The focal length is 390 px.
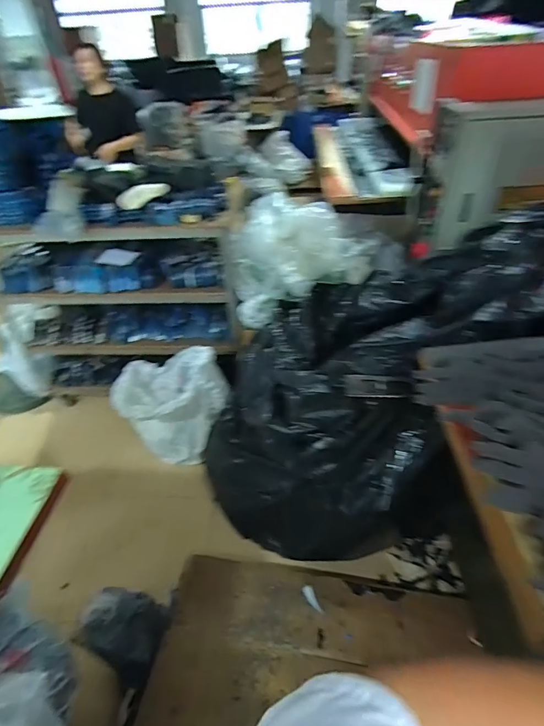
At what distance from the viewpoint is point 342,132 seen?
2.410 metres

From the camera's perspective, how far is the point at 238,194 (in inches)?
66.79

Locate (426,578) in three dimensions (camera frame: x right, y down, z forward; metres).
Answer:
(0.561, 0.783, 1.432)

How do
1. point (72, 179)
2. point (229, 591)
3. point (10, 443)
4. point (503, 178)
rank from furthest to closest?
point (10, 443), point (72, 179), point (229, 591), point (503, 178)

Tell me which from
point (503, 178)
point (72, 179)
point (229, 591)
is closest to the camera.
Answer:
point (503, 178)

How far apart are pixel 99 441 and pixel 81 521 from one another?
75.3cm

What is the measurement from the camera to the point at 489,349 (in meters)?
0.759

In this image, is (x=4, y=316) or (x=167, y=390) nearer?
(x=167, y=390)

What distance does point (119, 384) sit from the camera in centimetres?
172.5

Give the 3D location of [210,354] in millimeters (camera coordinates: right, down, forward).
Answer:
(-252, -35, 1603)

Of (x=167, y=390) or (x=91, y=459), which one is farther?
(x=91, y=459)

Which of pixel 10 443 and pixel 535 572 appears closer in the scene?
pixel 535 572

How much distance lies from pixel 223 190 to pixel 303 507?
131.3 centimetres

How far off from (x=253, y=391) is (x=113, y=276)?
0.811 m

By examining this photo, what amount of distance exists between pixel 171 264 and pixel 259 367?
756 millimetres

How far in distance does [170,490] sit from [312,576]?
0.718m

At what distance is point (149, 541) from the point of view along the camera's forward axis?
1617 mm

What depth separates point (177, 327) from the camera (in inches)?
75.44

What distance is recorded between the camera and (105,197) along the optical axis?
1.672 m

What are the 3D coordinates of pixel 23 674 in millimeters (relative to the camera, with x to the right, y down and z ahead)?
(-476, 598, 757)

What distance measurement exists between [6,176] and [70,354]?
0.840 meters

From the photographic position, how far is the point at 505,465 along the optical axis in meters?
0.533

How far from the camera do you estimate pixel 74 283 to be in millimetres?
1682
